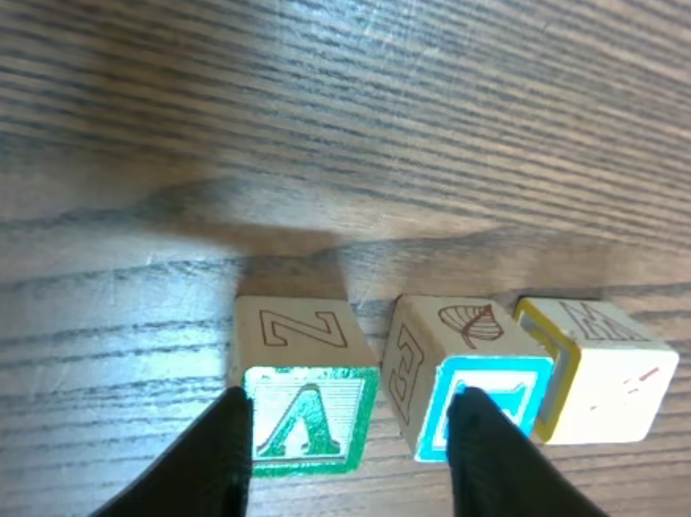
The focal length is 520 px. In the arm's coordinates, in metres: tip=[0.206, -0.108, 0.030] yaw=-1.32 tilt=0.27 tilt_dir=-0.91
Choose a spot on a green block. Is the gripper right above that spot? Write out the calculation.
Green block: pixel (315, 400)
Going straight down, the gripper lands at: (327, 373)
Error right in the image ≈ -0.003 m
Error up in the image ≈ -0.007 m
Image right, in the arm's axes = (cos(yaw), sin(yaw)) = (cos(-1.32), sin(-1.32)) = (0.248, -0.969)
Image up, in the arm's axes = (-sin(yaw), cos(yaw)) = (0.969, 0.248)
Move = error right * image right + error up * image up = -0.003 * (0.248, -0.969) + (-0.007) * (0.969, 0.248) = (-0.008, 0.001) m
New position = tip + move = (0.206, -0.108) + (-0.008, 0.001) = (0.198, -0.107) m
Length of the move = sqrt((-0.008)^2 + 0.001^2) = 0.008 m
Lined up (within 0.02 m)? 0.008 < 0.02, so yes
